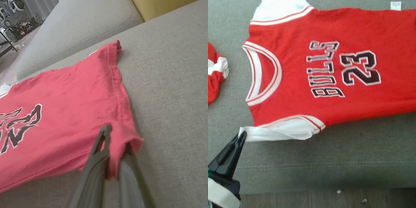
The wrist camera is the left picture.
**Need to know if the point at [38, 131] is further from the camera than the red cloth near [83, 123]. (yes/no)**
yes

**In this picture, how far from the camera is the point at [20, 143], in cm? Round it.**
24 cm

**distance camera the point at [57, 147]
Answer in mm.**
180 mm

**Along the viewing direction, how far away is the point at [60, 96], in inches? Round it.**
11 in

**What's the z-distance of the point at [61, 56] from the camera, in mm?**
652 mm

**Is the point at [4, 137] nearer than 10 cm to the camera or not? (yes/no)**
no

